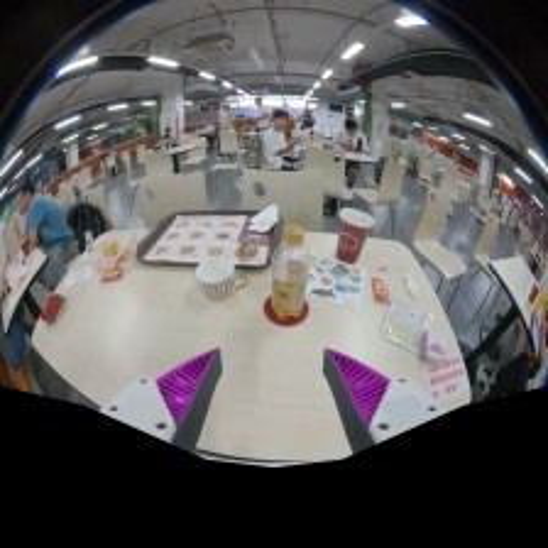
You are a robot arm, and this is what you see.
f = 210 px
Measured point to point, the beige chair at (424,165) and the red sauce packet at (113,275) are 502.2 centimeters apart.
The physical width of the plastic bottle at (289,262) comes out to 5.4 centimeters.
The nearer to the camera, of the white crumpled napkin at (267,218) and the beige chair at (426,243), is the white crumpled napkin.
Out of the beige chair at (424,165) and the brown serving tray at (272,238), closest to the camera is the brown serving tray.
